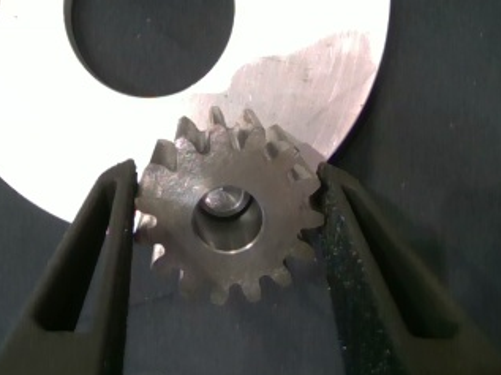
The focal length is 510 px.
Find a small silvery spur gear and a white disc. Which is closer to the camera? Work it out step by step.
Small silvery spur gear: at (229, 182), depth ≈ 10.9 cm
White disc: at (49, 125), depth ≈ 15.8 cm
Depths: 10.9 < 15.8
Closer: small silvery spur gear
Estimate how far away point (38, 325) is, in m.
0.08
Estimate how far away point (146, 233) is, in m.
0.11
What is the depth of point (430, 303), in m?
0.08
